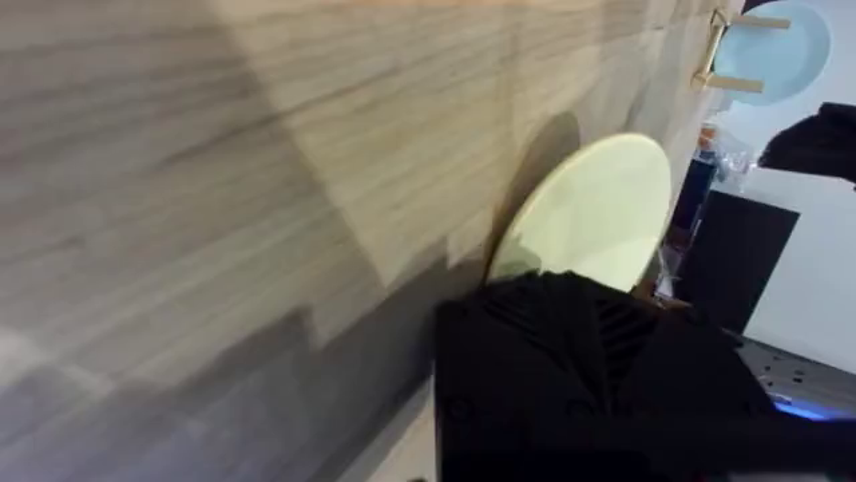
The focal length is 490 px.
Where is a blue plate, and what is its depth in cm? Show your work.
Location: (777, 55)
Edge pixels: (748, 25), (804, 87)
Size in the image = sqrt((804 - 748)**2 + (87 - 25)**2) = 84 px
Real size ~ 9.7 cm
Depth = focal length * real size / size in the image = 490 * 9.7 / 84 = 56.6 cm
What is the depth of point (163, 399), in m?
0.081
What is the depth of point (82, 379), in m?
0.068
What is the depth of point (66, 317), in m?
0.063
